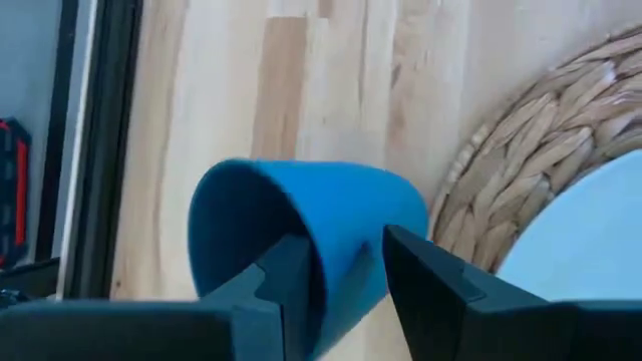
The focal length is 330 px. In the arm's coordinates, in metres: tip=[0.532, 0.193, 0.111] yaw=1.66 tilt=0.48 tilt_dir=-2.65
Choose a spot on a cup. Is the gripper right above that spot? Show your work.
Cup: pixel (346, 216)
Spot straight below the gripper: (353, 240)
Offset right in the image ≈ -0.002 m
Offset up in the image ≈ 0.008 m
Image right, in the arm's axes = (cos(yaw), sin(yaw)) = (cos(1.66), sin(1.66)) = (-0.089, 0.996)
Image up, in the arm's axes = (-sin(yaw), cos(yaw)) = (-0.996, -0.089)
Move = offset right * image right + offset up * image up = -0.002 * (-0.089, 0.996) + 0.008 * (-0.996, -0.089) = (-0.008, -0.003) m
Goal = tip + move = (0.532, 0.193) + (-0.008, -0.003) = (0.524, 0.190) m
Distance to move = sqrt((-0.008)^2 + (-0.003)^2) = 0.009 m
Lined up (within 0.02 m)? 0.009 < 0.02, so yes
